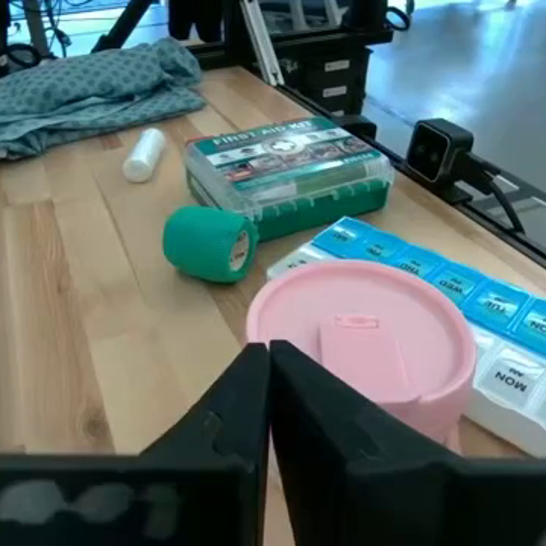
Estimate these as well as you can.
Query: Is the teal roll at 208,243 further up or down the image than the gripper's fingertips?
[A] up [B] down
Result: A
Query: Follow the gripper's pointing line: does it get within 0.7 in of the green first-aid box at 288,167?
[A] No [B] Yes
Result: A
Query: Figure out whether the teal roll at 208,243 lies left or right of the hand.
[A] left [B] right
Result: A
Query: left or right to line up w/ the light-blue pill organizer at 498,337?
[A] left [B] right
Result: B
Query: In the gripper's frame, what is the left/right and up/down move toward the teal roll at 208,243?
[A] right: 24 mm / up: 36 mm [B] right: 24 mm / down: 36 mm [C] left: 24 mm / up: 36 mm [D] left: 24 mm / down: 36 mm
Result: D
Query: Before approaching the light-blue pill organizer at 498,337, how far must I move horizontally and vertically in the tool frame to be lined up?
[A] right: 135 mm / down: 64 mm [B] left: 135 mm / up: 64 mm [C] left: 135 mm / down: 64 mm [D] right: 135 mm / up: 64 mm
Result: A
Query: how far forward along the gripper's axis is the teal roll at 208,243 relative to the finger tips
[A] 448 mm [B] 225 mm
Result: B
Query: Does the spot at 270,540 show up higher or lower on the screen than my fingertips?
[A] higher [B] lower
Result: B
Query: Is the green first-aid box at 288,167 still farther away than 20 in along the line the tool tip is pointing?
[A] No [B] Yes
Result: A
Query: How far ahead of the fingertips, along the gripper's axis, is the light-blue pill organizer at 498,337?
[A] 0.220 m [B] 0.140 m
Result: B
